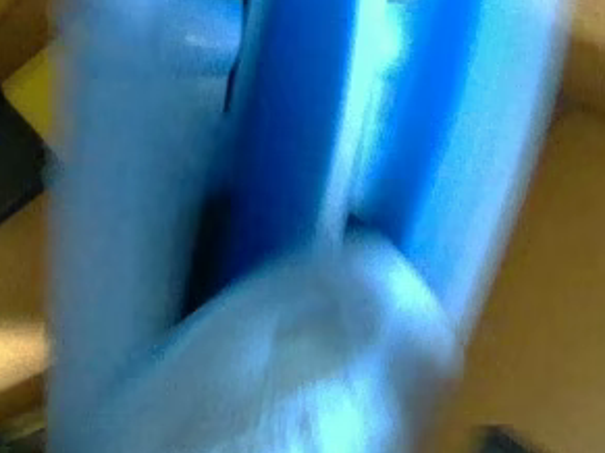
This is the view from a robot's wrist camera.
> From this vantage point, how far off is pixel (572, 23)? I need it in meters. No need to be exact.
0.15
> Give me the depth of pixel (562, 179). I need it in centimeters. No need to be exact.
17
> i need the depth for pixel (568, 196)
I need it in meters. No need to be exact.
0.17
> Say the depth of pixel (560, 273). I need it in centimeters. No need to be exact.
16
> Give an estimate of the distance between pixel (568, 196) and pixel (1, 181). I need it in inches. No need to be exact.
5
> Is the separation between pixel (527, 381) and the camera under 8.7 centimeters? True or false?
False.
